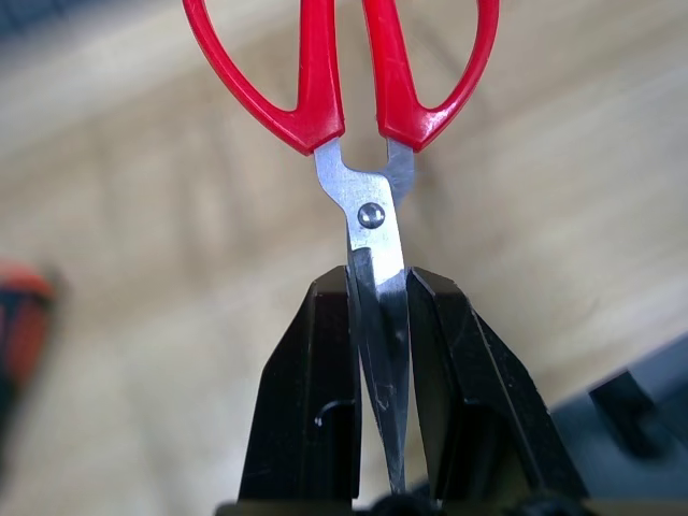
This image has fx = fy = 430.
> Find the distance between the surface at <588, 269> and the camera.
The depth is 16.6 cm.
> I need to know which is nearer the camera, the surface at <241, 208> or the surface at <549, 374>.
It's the surface at <549, 374>.
> Please report the distance between the lens and the surface at <100, 137>.
Close to 21.8 cm.
> In three-dimensional space, how far apart are the surface at <47, 323> and the surface at <100, 137>?
It's about 9.8 cm.
> If I drew a straight line from the surface at <241, 208> to the surface at <618, 113>, how long would it be?
approx 17.5 cm
> What's the camera's distance to the surface at <618, 113>?
That's 18.8 cm.
